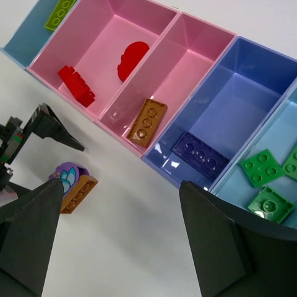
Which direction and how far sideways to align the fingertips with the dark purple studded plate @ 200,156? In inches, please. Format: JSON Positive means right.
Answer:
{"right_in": 3.9}
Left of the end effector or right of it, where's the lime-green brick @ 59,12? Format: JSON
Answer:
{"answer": "left"}
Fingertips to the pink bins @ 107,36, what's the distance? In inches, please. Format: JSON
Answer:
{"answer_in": 12.9}
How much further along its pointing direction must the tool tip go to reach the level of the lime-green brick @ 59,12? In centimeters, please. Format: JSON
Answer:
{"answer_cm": 34.2}
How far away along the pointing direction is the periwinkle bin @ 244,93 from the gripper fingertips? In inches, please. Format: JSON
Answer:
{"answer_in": 6.7}
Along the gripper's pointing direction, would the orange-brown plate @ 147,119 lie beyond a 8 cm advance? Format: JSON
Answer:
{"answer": true}
